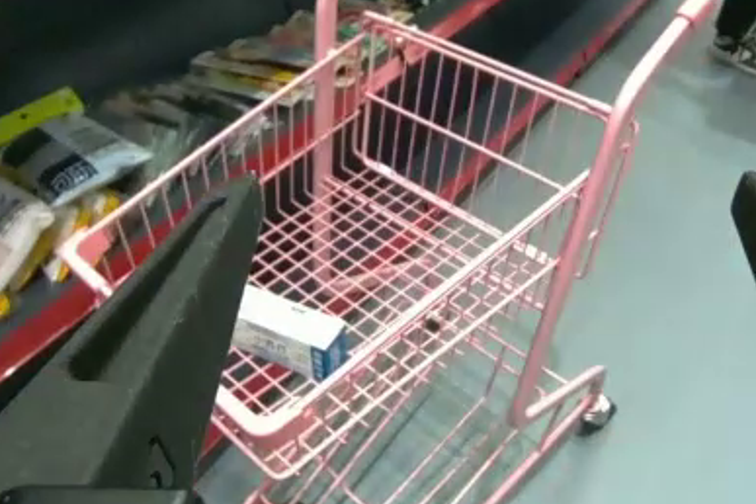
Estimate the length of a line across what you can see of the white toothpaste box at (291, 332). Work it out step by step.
True span ≈ 5.8 cm
Endpoints: (280, 363), (302, 304)
Span in the image = sqrt((302 - 280)^2 + (363 - 304)^2) = 63 px
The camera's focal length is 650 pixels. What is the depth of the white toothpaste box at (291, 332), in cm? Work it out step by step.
Distance = focal length * true span / span in the image = 650 * 5.8 / 63 = 59.8 cm
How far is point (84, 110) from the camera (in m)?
1.029
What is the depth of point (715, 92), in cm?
192.4
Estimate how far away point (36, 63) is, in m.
0.985
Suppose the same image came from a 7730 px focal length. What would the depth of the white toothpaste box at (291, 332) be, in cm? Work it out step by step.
Distance = focal length * true span / span in the image = 7730 * 5.8 / 63 = 711.7 cm
